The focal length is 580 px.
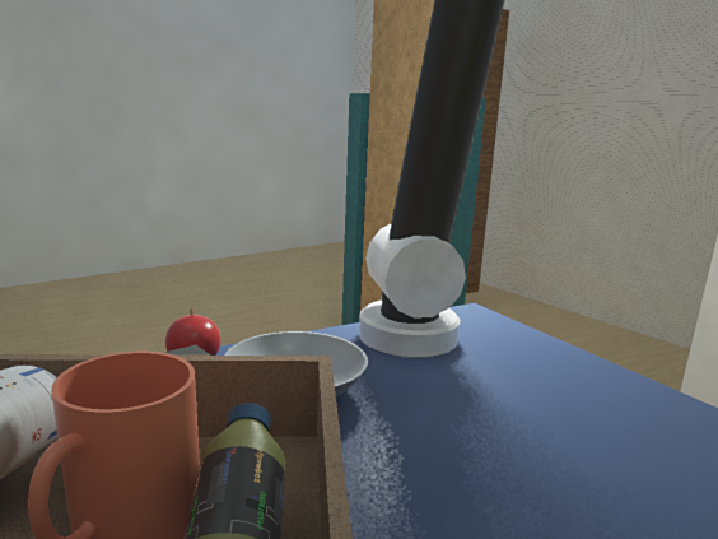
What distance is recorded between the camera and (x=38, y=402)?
0.371 meters

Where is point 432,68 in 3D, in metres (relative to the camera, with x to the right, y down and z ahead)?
(0.076, -0.212, 0.631)

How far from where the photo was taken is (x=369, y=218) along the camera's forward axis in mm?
2022

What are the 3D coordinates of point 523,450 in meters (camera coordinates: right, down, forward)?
(0.141, 0.155, 0.500)

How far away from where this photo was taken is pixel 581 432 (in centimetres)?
53.3

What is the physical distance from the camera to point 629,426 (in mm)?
549

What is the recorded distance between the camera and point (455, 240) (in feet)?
7.659

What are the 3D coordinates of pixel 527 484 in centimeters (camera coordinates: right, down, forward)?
(13.1, 16.8, 45.2)

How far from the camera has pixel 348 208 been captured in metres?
2.119

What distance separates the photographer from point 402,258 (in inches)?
25.47

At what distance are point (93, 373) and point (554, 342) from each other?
1.847 ft

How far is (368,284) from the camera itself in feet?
6.803

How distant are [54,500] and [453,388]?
38.4cm

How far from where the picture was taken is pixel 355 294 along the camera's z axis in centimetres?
215.4
